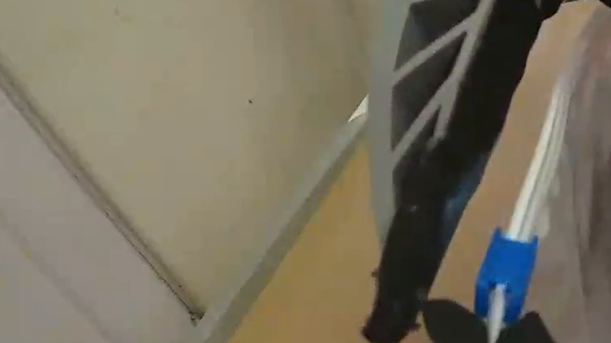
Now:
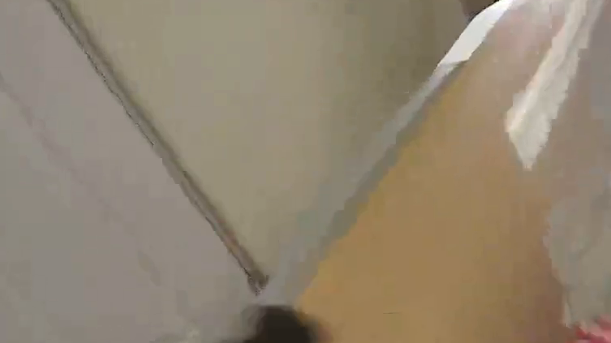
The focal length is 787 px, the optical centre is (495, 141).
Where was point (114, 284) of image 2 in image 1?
[50, 329]
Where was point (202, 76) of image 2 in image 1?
[129, 112]
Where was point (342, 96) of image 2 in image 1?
[278, 125]
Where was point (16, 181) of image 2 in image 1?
out of view
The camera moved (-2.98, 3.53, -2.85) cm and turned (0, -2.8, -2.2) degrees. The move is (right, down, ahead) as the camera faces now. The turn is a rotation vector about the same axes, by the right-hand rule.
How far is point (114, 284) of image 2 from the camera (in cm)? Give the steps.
Match in image 1: (50, 329)
Lens distortion: too large to triangulate
Depth ≈ 118.9 cm
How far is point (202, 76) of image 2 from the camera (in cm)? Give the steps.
Match in image 1: (129, 112)
Lens distortion: too large to triangulate
Depth ≈ 112.3 cm
